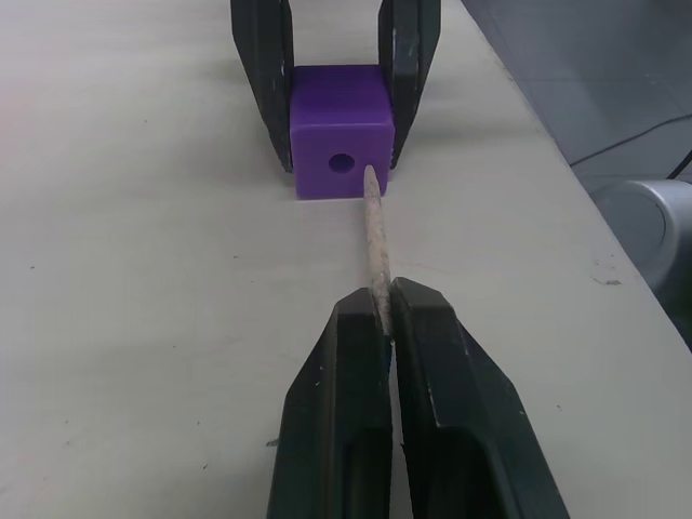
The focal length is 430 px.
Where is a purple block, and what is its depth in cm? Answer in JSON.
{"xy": [342, 123], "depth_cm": 11.4}
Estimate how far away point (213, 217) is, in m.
0.131
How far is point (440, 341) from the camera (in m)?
0.070
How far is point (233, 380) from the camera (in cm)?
10.2
